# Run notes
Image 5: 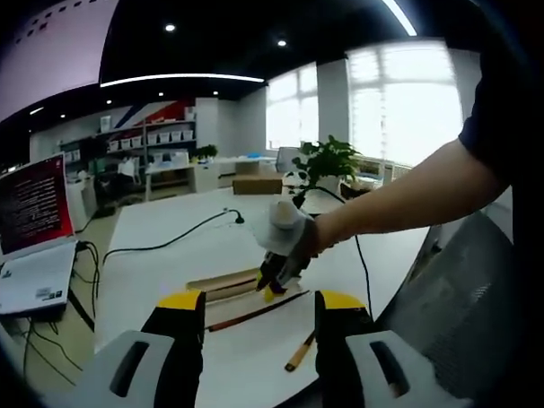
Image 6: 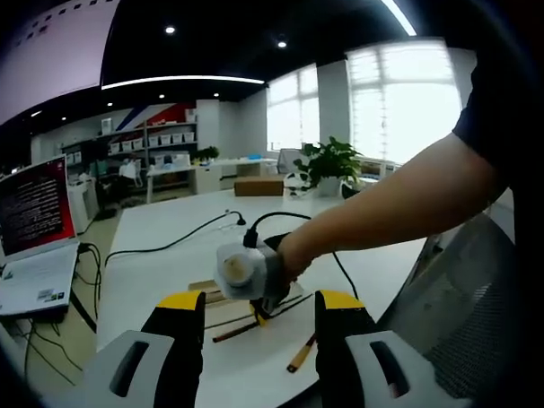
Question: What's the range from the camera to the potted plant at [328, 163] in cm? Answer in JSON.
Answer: {"value_cm": 109.0}

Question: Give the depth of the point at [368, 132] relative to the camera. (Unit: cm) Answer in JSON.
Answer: {"value_cm": 228.7}

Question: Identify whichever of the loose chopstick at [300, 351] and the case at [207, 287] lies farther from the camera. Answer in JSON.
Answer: {"value": "case"}

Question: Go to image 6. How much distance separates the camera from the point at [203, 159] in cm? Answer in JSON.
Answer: {"value_cm": 333.6}

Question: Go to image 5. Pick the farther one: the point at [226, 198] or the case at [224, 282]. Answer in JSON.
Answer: {"value": "point at [226, 198]"}

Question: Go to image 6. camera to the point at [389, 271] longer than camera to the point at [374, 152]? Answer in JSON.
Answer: {"value": false}

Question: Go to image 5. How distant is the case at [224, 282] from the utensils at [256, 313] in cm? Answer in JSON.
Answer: {"value_cm": 10.6}

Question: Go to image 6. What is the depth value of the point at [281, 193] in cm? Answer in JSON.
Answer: {"value_cm": 113.9}

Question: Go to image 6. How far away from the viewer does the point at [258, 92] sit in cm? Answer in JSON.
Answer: {"value_cm": 447.6}

